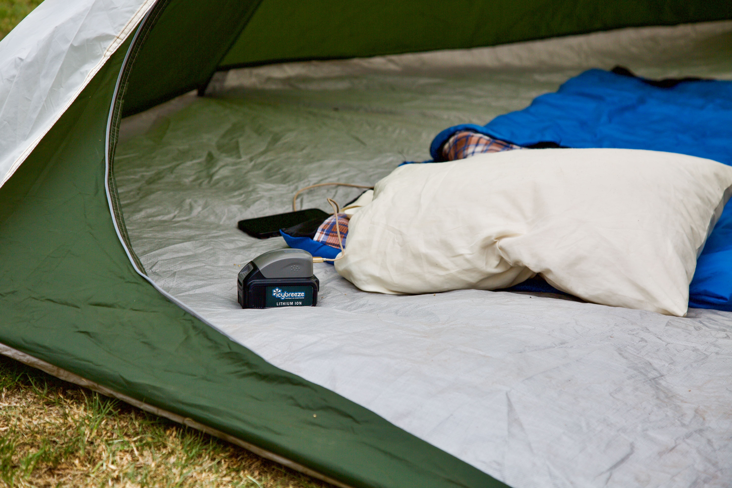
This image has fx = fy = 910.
How far is the charging cable at (323, 185) from the black battery housing at (276, 285)?
A. 52.7 centimetres
B. 34.4 centimetres
Answer: A. 52.7 centimetres
What is the longest measurement of the smartphone?
A. 15.0 centimetres
B. 23.6 centimetres
C. 6.1 centimetres
D. 9.6 centimetres
Answer: A. 15.0 centimetres
Order the black battery housing and the smartphone by distance to the camera: which is closest?
A. the black battery housing
B. the smartphone
Answer: A. the black battery housing
